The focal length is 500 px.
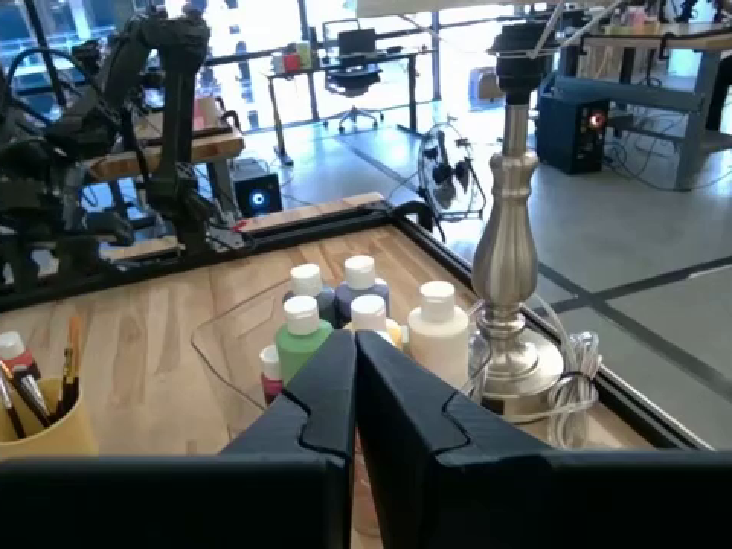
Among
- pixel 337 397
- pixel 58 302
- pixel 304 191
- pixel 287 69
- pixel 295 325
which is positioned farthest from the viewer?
pixel 287 69

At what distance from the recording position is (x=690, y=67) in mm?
3084

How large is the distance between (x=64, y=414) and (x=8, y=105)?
0.391m

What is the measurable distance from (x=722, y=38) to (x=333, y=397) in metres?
3.308

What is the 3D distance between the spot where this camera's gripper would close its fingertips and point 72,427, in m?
0.387

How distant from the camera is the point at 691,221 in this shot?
274.5 cm

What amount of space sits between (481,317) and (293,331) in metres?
0.211

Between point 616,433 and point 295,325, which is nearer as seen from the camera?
point 295,325

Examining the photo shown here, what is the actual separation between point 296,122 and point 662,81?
2880mm

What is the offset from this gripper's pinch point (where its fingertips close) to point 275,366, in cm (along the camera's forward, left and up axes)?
(32.9, 8.1, -6.4)

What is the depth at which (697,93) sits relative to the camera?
2832mm

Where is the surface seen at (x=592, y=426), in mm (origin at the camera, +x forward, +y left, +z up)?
(480, -208, -140)

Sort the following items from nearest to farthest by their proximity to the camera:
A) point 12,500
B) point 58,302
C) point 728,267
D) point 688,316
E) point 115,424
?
point 12,500
point 115,424
point 58,302
point 688,316
point 728,267

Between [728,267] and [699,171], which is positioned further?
[699,171]

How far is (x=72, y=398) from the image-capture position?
40.8 centimetres

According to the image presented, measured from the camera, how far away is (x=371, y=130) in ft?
15.472

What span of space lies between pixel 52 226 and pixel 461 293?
0.540 m

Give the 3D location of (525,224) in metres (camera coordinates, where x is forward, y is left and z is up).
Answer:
(0.461, -0.141, 0.045)

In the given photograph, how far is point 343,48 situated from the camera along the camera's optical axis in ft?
12.350

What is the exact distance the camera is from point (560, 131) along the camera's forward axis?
3.371 meters

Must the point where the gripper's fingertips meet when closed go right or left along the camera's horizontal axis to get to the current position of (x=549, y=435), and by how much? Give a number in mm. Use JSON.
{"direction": "right", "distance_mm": 164}

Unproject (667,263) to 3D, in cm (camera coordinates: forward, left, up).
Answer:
(238.7, -135.9, 5.2)

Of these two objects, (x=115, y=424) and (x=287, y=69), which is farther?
(x=287, y=69)

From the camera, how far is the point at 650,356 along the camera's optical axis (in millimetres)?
1832

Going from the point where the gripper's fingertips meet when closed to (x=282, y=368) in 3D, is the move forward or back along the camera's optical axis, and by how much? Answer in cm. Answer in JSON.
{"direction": "forward", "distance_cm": 29.8}

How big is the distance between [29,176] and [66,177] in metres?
0.042

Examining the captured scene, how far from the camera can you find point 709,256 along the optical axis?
2.400m
